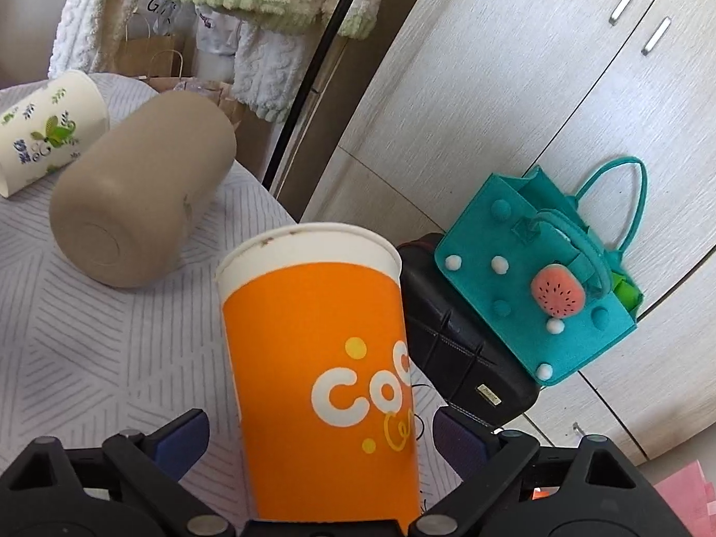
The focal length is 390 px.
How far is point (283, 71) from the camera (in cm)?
74.5
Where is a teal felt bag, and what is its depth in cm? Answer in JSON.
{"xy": [526, 290], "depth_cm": 49.4}
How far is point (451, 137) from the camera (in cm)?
62.9
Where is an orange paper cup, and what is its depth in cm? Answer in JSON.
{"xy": [321, 373], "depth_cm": 13.0}
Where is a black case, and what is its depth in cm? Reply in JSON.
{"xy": [461, 336], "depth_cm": 57.9}
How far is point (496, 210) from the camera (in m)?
0.47
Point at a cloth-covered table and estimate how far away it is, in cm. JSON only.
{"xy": [54, 358], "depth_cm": 15.3}
